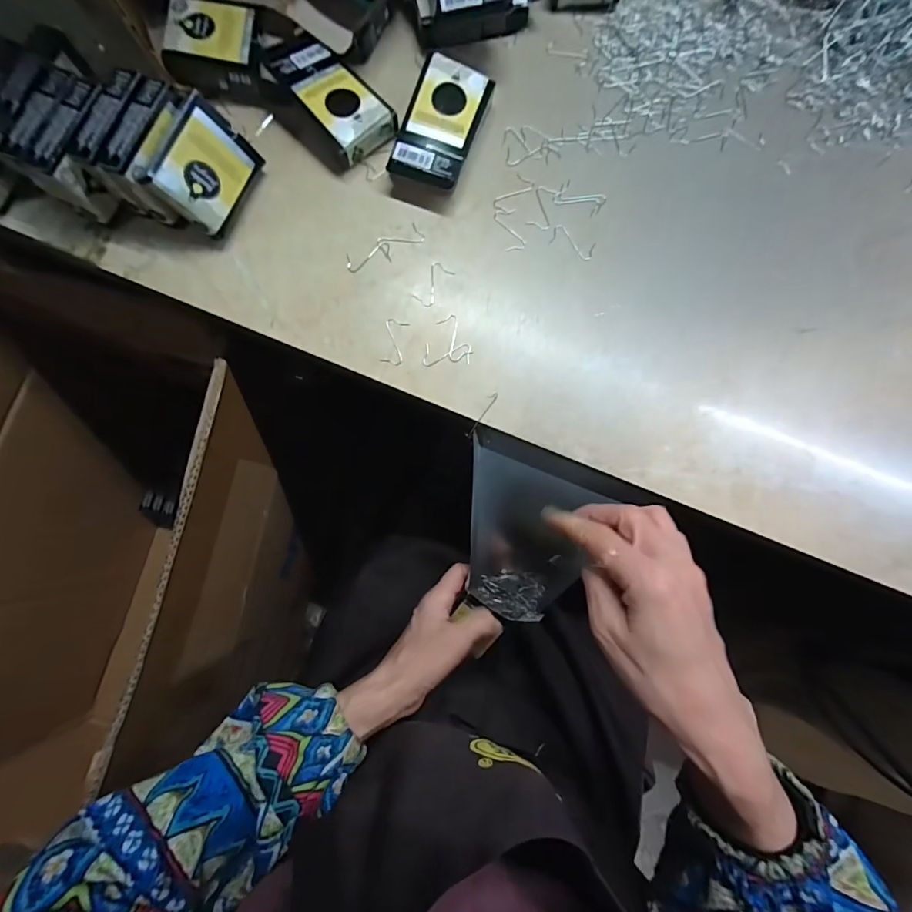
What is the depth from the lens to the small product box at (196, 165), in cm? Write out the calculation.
Edge pixels: (228, 122), (176, 212)
Physical size parallel to the image plane ≈ 7.5 cm
Apparent size = √((228 − 176)² + (212 − 122)²) = 104 px
Focal length ≈ 430 px
Distance from the camera = focal length × physical size ÷ apparent size = 430 × 7.5 ÷ 104 = 31.0 cm
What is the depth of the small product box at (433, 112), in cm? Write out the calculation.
Edge pixels: (462, 63), (418, 181)
Physical size parallel to the image plane ≈ 9.8 cm
Apparent size = √((462 − 418)² + (181 − 63)²) = 126 px
Distance from the camera = focal length × physical size ÷ apparent size = 430 × 9.8 ÷ 126 = 33.4 cm
